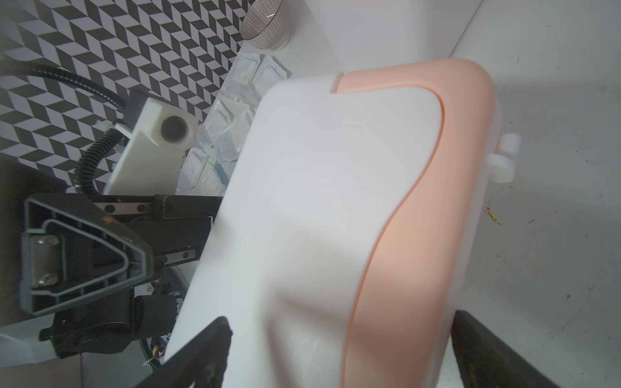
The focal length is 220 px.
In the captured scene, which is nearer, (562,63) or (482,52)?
(562,63)

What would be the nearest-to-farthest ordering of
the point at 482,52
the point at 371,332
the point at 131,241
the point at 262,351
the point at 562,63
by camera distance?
the point at 371,332 < the point at 262,351 < the point at 131,241 < the point at 562,63 < the point at 482,52

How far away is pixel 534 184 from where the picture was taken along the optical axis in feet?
0.63

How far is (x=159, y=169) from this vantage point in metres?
0.18

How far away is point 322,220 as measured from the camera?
95mm

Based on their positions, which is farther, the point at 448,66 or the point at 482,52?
the point at 482,52

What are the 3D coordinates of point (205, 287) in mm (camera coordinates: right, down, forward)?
(-76, 51, 138)

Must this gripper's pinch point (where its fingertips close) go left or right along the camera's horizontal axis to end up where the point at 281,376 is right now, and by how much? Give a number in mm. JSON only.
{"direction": "left", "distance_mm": 18}

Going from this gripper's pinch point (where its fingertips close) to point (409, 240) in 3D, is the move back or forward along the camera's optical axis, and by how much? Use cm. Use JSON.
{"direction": "back", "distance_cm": 2.0}

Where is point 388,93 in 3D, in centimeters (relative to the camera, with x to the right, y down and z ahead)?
(2.9, -4.5, 9.6)

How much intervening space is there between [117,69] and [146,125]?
1.415 ft

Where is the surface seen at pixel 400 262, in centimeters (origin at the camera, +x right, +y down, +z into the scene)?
(2.6, 2.0, 7.5)

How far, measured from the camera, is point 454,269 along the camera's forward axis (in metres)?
0.07

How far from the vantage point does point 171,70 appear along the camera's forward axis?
0.49 m

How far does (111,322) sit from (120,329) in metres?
0.01

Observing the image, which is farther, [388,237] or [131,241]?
[131,241]

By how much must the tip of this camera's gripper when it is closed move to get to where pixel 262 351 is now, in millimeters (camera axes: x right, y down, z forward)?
(-28, 11, 1)

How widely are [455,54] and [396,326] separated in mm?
311

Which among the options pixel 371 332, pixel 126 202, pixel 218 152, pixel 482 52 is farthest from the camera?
pixel 218 152

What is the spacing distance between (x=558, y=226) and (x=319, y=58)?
0.39 metres

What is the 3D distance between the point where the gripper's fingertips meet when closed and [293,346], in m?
0.02

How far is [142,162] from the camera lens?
0.17 meters

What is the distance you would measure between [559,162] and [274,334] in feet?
0.85

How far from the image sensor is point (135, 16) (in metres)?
0.43

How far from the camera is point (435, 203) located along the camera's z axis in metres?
0.07

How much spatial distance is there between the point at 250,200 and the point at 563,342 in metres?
0.24

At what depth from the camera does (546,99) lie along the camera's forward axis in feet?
0.68
